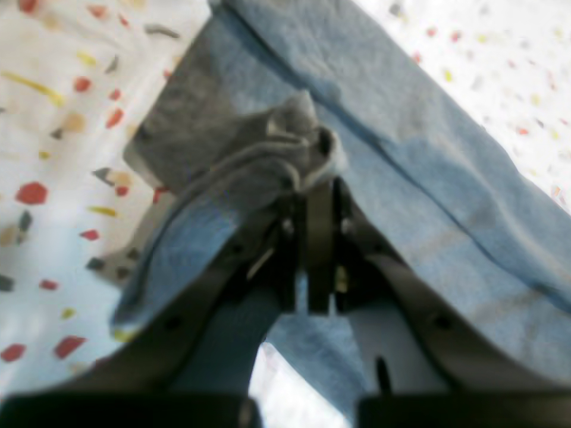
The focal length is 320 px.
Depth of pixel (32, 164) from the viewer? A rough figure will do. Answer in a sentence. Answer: The estimated depth of pixel (32, 164) from the camera is 18cm.
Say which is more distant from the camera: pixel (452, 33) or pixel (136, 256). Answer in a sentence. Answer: Comparing pixel (136, 256) and pixel (452, 33), the more distant object is pixel (452, 33).
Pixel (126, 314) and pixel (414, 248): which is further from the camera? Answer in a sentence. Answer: In this photo, of pixel (126, 314) and pixel (414, 248), the more distant one is pixel (414, 248).
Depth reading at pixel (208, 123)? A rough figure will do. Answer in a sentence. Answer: Relative to the camera, pixel (208, 123) sits at a depth of 18cm.
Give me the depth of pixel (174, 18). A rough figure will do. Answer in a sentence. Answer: In camera coordinates, pixel (174, 18) has a depth of 20cm.
